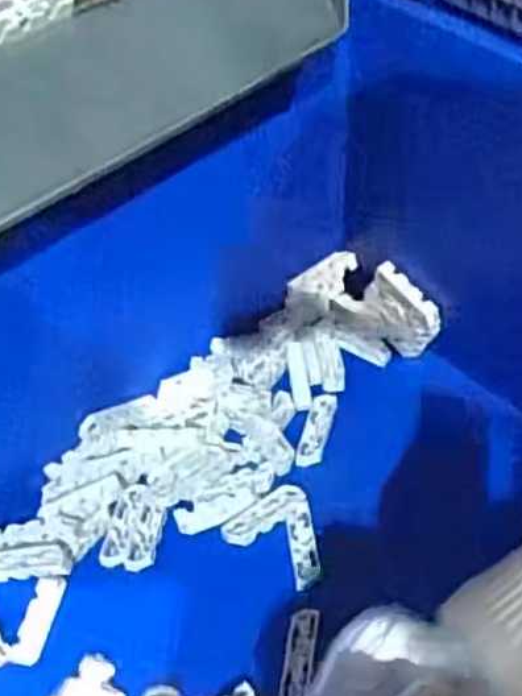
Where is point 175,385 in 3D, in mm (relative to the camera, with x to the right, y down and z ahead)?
(-80, 37, 820)

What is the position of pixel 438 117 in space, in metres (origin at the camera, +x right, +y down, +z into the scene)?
(0.149, -0.191, 0.744)

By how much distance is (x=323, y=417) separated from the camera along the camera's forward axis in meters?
0.830

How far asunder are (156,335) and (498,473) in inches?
13.89

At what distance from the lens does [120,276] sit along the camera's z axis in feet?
2.519

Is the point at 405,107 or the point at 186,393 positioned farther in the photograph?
the point at 186,393

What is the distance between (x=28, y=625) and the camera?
0.688m

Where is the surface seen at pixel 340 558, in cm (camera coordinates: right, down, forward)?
(7.3, 19.3, 77.0)

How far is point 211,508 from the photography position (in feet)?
2.501

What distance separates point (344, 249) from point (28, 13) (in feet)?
1.307

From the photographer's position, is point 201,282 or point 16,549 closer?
point 16,549

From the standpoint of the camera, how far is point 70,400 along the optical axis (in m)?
0.801

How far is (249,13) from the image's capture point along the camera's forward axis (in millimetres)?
649

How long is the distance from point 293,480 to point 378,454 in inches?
3.54

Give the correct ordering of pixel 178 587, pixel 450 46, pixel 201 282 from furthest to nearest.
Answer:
pixel 201 282 > pixel 178 587 > pixel 450 46

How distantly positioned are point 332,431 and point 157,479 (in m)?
0.173

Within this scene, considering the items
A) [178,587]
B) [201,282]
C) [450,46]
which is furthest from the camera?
[201,282]

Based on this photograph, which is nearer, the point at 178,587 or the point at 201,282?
the point at 178,587

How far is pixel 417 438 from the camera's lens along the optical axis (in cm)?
81.4

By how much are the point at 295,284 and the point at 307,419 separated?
146mm

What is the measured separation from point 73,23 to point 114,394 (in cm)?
34.5

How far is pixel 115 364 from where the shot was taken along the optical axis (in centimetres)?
81.8

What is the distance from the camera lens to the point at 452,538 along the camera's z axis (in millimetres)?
778
